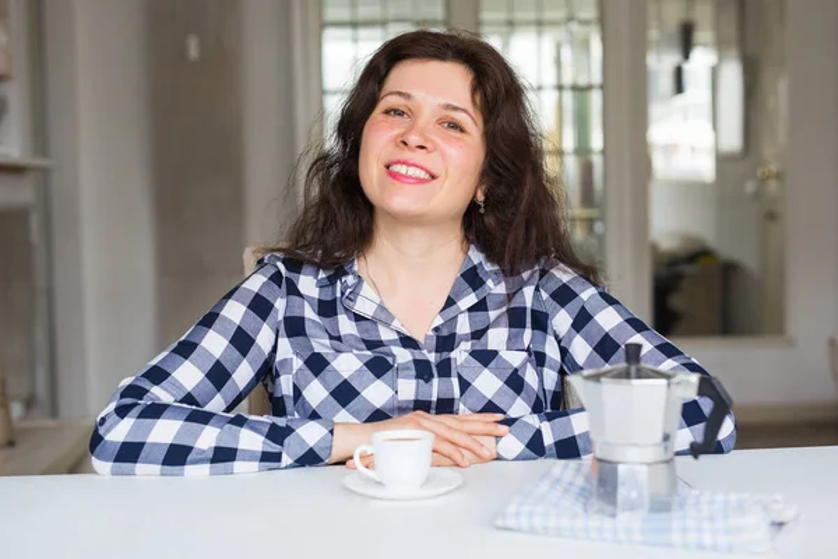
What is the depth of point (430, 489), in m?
1.17
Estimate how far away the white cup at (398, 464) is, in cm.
114.0
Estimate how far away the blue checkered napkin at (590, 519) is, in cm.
100.2
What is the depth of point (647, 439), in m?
1.01
